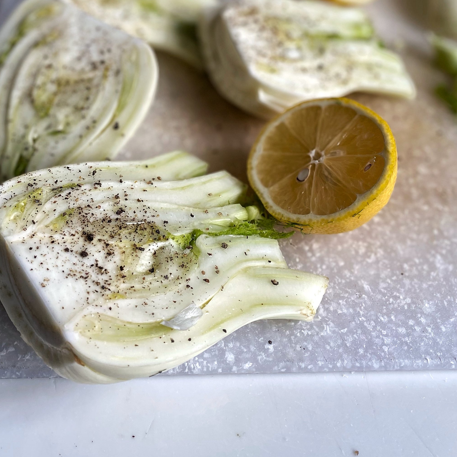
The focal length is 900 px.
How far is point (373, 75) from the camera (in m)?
0.447
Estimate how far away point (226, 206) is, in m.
0.389
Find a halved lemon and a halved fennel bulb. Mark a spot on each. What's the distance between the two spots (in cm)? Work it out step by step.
Halved lemon: pixel (324, 165), depth ≈ 38.8 cm
Halved fennel bulb: pixel (134, 264), depth ≈ 36.3 cm
Gap in the image plane ≈ 9.0 cm
Depth gap = 38.8 - 36.3 = 2.5 cm
Total distance = sqrt(gap in the image plane^2 + depth gap^2) = sqrt(9.0^2 + 2.5^2) = 9.3 cm
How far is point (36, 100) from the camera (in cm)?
42.1
